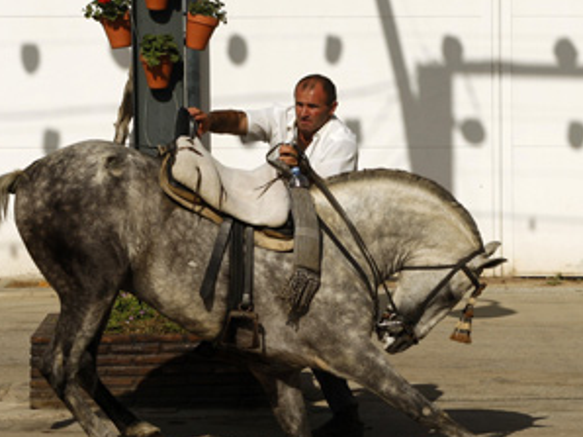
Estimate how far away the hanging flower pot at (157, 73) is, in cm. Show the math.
Endpoints: (141, 66), (173, 66)
Real size ≈ 22.9 cm
Size in pixels = 173 - 141 = 32 px
Focal length ≈ 1680 px
Distance from the camera = focal length · real size / size in pixels = 1680 · 22.9 / 32 = 1202.2 cm
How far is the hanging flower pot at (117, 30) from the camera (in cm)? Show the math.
Endpoints: (125, 15), (124, 48)
Real size ≈ 24.3 cm
Size in pixels = √((125 - 124)² + (48 - 15)²) = 33 px
Distance from the camera = focal length · real size / size in pixels = 1680 · 24.3 / 33 = 1237.1 cm
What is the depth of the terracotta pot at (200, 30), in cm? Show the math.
Endpoints: (201, 14), (201, 51)
Real size ≈ 26.6 cm
Size in pixels = 51 - 14 = 37 px
Distance from the camera = focal length · real size / size in pixels = 1680 · 26.6 / 37 = 1207.8 cm
